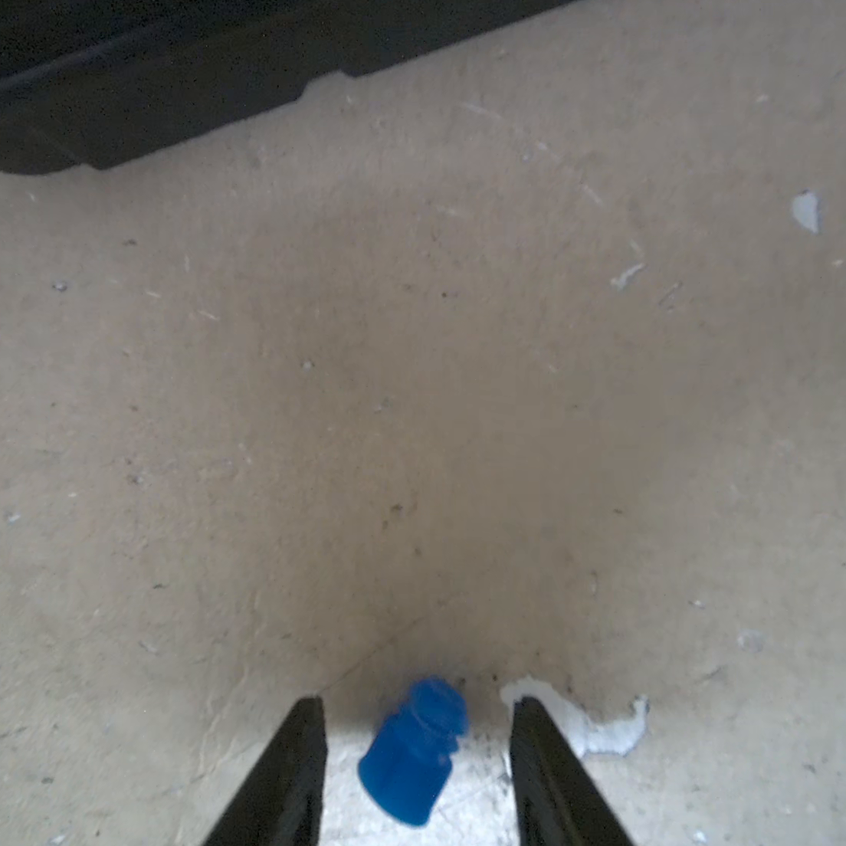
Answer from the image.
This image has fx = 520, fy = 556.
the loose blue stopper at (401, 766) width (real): 0.6 inches.
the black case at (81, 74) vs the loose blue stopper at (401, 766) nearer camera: The black case.
